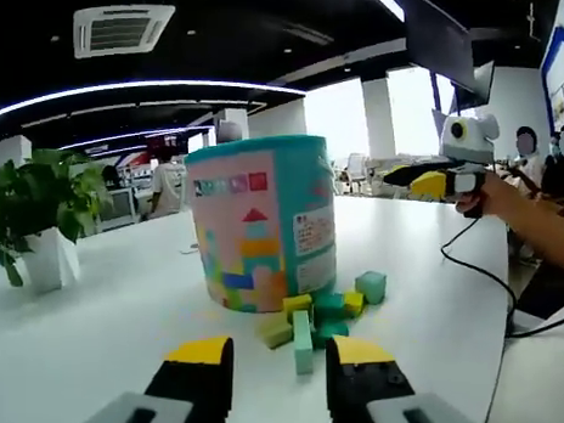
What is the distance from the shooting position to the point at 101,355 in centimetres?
20.3

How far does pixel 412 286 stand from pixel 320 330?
16.6cm

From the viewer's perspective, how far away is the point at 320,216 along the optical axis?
0.297 m

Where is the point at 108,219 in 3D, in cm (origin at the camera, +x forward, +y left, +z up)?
(225.5, 182.1, -5.6)

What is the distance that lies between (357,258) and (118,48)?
307.0 cm

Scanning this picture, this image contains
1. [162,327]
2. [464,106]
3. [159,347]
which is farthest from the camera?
[464,106]

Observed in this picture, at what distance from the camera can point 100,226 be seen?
7.221 feet

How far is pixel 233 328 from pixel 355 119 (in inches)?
215.17

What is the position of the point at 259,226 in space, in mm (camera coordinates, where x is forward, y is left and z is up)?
(272, 24, -16)

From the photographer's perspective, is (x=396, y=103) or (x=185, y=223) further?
(x=396, y=103)

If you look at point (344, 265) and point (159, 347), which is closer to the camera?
point (159, 347)

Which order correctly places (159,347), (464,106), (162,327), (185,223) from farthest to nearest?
(464,106) > (185,223) > (162,327) > (159,347)

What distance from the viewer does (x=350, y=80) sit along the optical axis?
16.148 feet

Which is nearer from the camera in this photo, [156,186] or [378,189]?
[156,186]

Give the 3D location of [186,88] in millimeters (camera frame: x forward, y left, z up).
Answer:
(4680, 1968, 2625)

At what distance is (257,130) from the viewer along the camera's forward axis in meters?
6.779

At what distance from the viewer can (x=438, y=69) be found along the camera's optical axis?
78.3 cm

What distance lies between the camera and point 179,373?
72 mm

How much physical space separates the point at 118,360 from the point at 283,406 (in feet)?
0.606

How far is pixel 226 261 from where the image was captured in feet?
0.947

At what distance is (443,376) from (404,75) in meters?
5.383

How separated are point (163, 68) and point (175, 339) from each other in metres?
4.504

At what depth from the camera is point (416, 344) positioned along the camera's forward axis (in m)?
0.201
